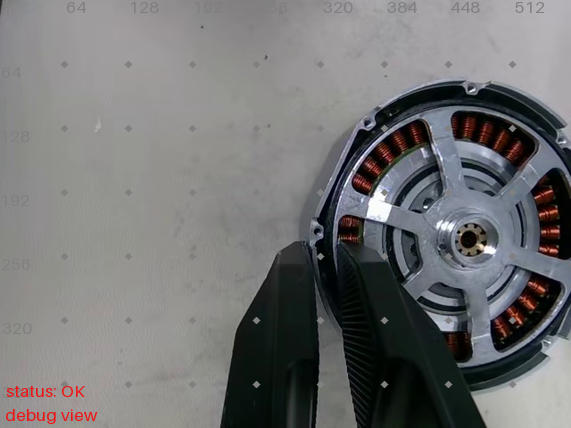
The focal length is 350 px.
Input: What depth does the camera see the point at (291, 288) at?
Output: approx. 72 mm
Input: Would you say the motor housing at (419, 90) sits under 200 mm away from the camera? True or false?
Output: true
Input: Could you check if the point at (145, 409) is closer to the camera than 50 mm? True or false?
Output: false
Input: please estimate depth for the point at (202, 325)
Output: approx. 117 mm
